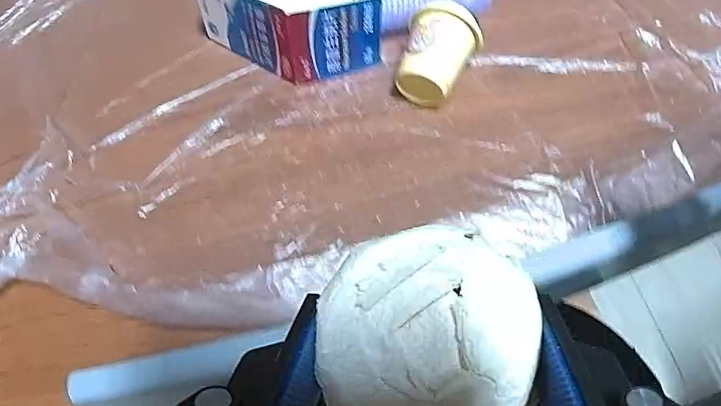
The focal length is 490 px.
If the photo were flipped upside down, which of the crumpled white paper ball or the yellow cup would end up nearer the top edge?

the crumpled white paper ball

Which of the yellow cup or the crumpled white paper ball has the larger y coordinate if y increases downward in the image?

the crumpled white paper ball

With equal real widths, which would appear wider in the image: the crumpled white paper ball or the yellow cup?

the crumpled white paper ball

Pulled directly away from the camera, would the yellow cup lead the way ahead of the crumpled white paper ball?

yes

